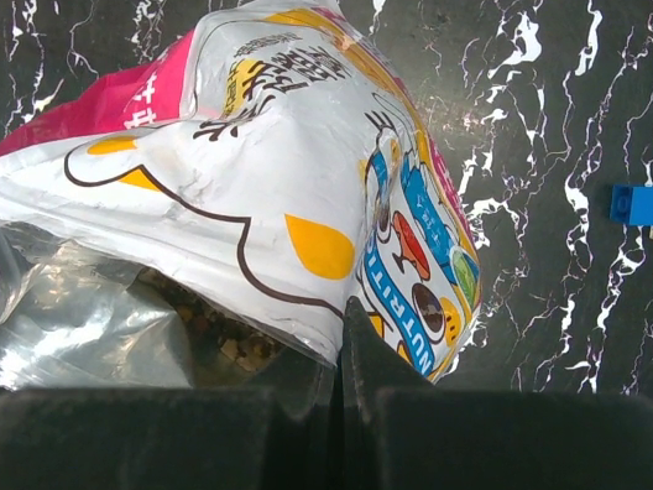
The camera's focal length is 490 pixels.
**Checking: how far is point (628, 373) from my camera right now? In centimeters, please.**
about 44.9cm

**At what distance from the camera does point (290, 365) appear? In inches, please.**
about 3.6in

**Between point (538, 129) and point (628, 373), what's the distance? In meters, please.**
about 0.250m

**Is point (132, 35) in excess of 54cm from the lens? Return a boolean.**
false

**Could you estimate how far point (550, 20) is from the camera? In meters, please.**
about 0.390m

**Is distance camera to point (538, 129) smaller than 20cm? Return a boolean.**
false

